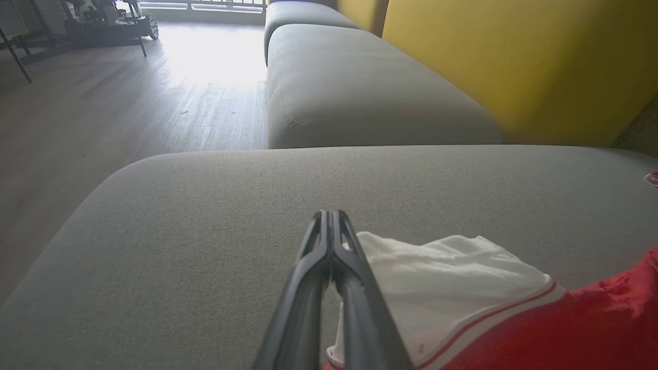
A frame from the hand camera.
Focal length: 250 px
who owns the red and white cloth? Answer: i can't tell who owns it from the photo.
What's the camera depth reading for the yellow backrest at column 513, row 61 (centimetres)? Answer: 60.0 centimetres
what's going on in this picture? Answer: a gripper is reaching over a long upholstered seat toward a piece of cloth lying on it, with a wooden-looking floor and some equipment in the background.
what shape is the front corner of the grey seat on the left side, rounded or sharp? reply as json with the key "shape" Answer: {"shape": "rounded"}
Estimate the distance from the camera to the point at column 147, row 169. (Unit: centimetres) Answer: 32.2 centimetres
